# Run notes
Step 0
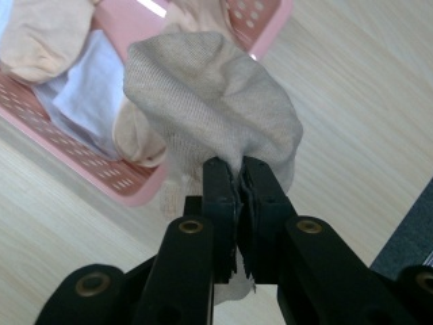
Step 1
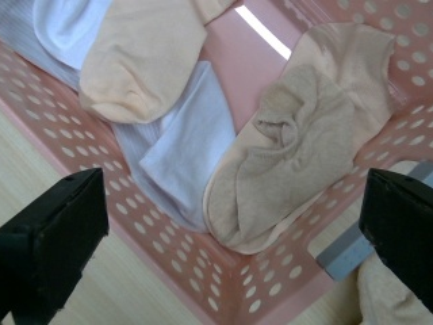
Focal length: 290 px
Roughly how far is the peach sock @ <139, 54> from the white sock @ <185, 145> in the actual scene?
I get 7.3 cm.
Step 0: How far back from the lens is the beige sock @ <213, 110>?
I'd say 11.3 cm.
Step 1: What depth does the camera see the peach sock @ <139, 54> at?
Roughly 20.6 cm.
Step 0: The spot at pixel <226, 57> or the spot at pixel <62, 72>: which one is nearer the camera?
The spot at pixel <226, 57> sits closer.
